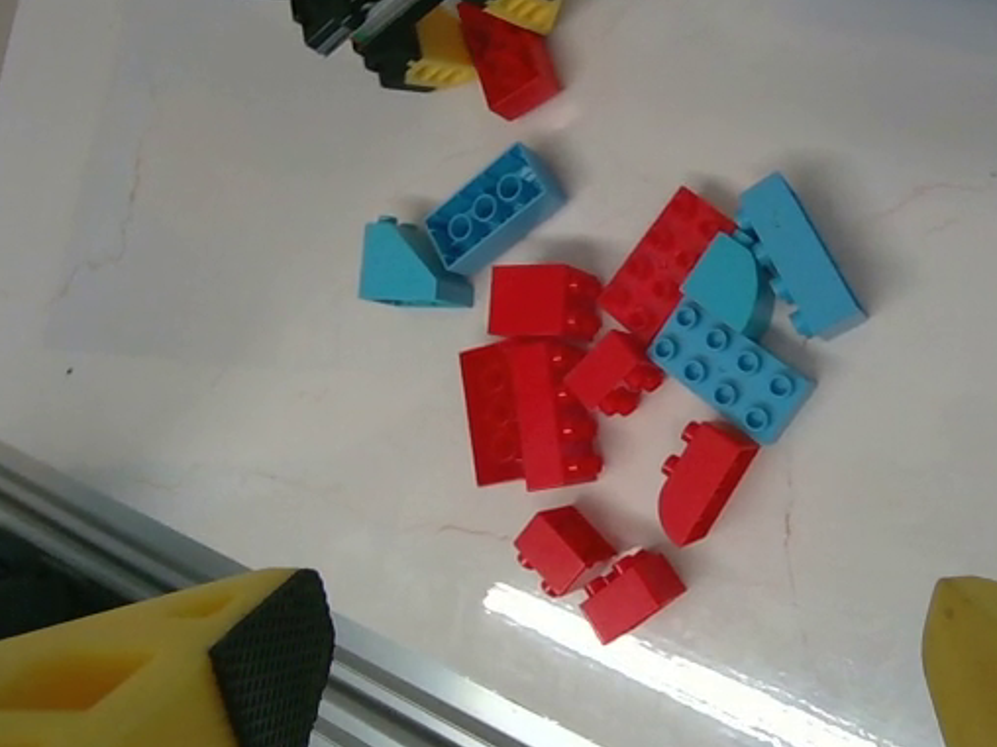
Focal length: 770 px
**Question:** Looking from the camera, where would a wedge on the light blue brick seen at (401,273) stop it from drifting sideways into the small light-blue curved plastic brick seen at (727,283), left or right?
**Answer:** Right

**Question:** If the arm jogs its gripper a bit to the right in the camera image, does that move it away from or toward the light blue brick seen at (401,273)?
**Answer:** Away from

